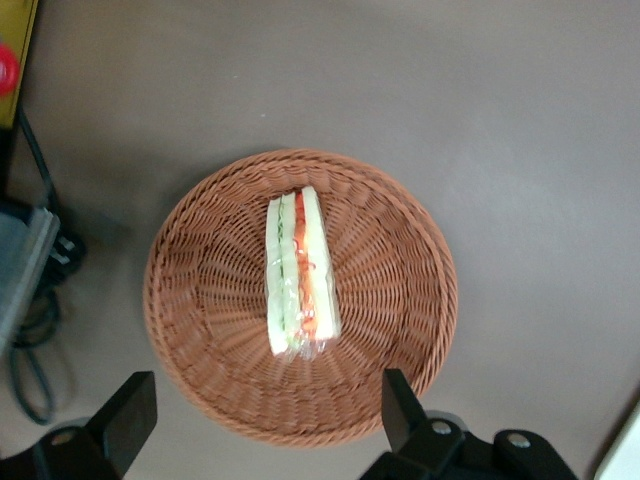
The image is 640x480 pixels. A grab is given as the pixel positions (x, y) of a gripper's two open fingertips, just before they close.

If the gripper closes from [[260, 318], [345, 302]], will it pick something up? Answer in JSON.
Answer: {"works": true}

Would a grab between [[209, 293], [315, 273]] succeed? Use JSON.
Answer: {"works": false, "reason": "finger_hits_object"}

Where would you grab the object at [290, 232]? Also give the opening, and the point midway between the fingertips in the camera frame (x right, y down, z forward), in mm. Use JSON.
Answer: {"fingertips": [[260, 304], [340, 294]], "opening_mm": 64, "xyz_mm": [-18, 43, 309]}

